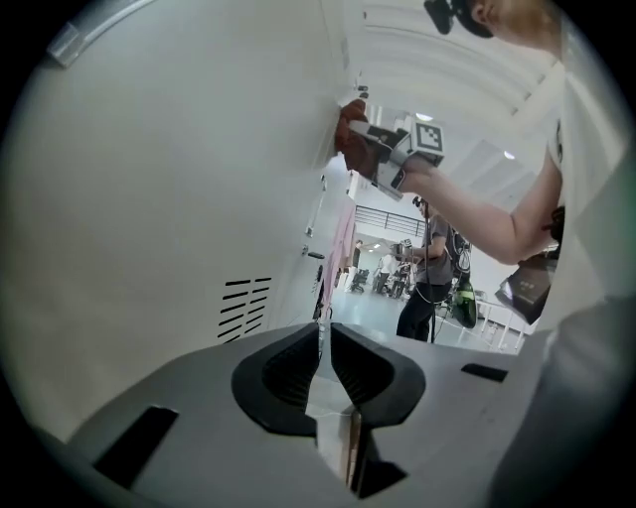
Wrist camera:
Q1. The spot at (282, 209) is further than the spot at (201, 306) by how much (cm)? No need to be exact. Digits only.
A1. 7

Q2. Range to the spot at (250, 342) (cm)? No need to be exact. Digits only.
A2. 7

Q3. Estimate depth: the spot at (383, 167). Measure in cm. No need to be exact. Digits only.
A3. 24

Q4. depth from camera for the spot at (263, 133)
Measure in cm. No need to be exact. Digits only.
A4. 9

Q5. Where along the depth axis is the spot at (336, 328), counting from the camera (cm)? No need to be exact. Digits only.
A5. 9

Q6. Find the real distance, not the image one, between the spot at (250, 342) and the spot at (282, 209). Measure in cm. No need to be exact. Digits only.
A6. 12

